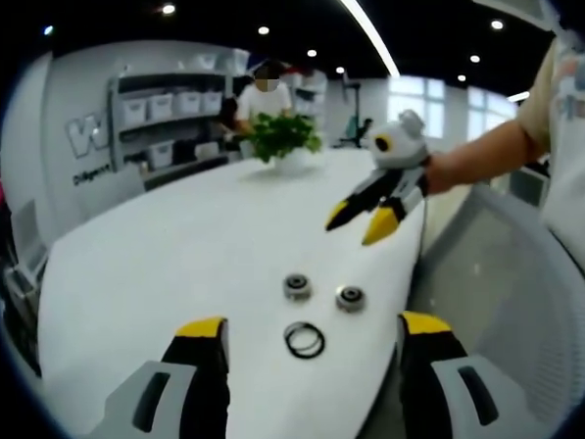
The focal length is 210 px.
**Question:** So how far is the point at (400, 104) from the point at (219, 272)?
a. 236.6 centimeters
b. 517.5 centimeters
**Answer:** b

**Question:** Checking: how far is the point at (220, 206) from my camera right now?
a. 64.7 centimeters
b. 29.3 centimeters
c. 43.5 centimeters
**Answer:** a

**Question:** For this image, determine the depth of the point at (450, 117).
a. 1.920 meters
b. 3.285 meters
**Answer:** b

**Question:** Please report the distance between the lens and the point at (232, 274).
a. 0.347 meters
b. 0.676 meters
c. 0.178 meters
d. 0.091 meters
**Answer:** a

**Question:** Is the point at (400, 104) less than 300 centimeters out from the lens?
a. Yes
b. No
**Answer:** b

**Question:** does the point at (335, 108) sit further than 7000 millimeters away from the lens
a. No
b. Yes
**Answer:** a

